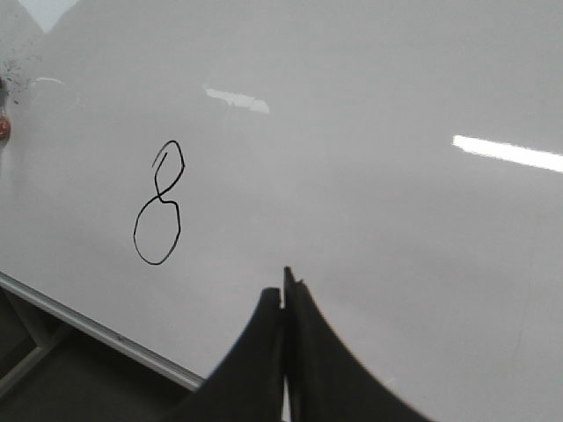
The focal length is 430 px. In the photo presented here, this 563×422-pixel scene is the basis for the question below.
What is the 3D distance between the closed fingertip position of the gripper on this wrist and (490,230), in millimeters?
251

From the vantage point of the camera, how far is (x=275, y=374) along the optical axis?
76 millimetres

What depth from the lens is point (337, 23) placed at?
0.36 m

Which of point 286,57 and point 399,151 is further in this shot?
point 286,57

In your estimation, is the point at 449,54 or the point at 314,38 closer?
the point at 449,54

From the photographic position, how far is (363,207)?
1.176ft

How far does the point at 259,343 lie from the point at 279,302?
0.73 inches

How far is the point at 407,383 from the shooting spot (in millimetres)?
352

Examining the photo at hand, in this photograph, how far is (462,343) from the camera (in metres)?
0.33

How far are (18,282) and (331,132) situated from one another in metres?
0.46

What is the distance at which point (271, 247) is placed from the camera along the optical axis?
401 millimetres

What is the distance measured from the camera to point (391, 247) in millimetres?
349

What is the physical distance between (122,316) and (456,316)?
1.143ft

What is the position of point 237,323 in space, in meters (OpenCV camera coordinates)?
(-0.040, 0.118, 0.419)

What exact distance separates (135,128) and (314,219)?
0.726 ft

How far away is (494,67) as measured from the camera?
31.5 cm

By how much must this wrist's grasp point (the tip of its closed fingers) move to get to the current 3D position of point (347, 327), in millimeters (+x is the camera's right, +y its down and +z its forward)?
(56, 77, 257)

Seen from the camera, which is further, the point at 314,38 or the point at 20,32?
the point at 20,32

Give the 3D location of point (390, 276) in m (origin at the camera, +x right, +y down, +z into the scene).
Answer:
(0.090, 0.061, 0.351)

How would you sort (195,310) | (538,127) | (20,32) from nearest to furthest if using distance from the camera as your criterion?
(538,127), (195,310), (20,32)

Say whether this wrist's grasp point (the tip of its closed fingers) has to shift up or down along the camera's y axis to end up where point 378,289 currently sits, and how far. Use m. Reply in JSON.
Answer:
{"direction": "down", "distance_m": 0.041}

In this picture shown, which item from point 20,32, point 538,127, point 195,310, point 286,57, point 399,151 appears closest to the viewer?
point 538,127

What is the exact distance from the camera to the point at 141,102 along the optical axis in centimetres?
45.6

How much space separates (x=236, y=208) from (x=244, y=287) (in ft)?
0.25

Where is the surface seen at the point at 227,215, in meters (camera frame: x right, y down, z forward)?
(-0.050, 0.015, 0.422)

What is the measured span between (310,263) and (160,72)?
0.802 ft

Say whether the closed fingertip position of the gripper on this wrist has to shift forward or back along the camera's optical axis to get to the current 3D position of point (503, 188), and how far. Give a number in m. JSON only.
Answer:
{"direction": "forward", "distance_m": 0.196}
